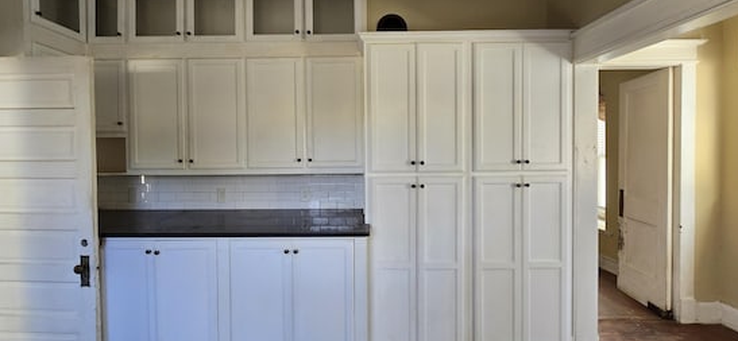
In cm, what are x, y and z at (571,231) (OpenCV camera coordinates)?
(126, 38, 276)

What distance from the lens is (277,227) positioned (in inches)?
108

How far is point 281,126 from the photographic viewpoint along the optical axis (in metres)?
3.05

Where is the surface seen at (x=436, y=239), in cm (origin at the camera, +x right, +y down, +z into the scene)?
(42, 43, 272)

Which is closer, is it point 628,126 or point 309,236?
point 309,236

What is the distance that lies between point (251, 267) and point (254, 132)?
98 centimetres

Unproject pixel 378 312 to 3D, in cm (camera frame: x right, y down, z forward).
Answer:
(6, 88, 272)

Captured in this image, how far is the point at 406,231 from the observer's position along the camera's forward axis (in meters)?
2.71

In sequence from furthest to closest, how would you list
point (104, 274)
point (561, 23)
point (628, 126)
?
point (628, 126) > point (561, 23) > point (104, 274)

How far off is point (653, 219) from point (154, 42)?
420 cm

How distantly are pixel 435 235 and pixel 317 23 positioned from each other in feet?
5.56

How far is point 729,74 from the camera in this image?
11.4ft

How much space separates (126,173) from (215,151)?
0.70 m

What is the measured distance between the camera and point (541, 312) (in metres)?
2.77

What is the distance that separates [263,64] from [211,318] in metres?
1.72

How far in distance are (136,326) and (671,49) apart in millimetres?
4282

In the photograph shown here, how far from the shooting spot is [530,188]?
2.72m

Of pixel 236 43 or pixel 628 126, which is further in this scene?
pixel 628 126

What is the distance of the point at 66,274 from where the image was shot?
2.39 metres

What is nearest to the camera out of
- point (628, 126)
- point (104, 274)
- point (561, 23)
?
point (104, 274)

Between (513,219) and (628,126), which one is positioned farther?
(628,126)

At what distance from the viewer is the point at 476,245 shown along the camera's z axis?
2.73m

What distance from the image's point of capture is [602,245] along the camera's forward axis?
5.08 meters
